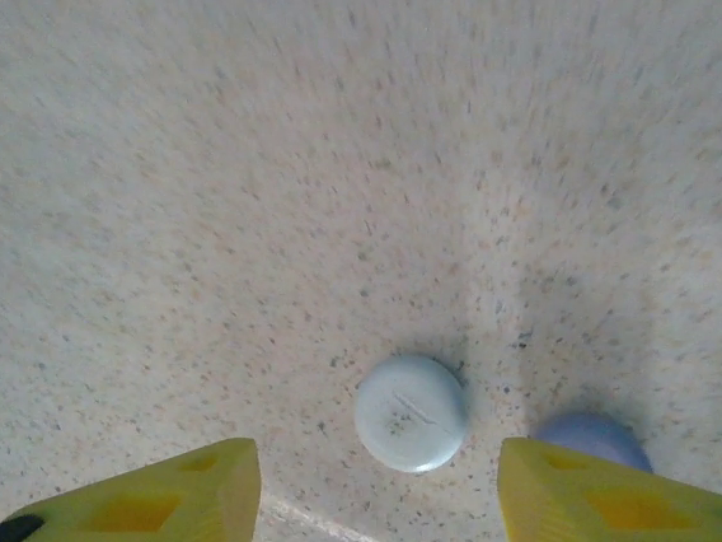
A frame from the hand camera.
**Question:** Assess if the spot at (346, 468) is at a larger distance from the camera than the spot at (13, 117). True or false?
**Answer:** false

**Question:** Work out which of the spot at (665, 275) and the spot at (281, 345) is closer to the camera.
**Answer:** The spot at (665, 275), I think.

**Question:** How far from the camera would you say the spot at (151, 297) is?
**Answer:** Depth: 27.9 cm.

**Question:** Camera distance of the spot at (243, 121)?
**Answer:** 26.3 cm.

**Question:** Estimate depth: the spot at (417, 46).
**Answer:** Close to 23.1 cm.

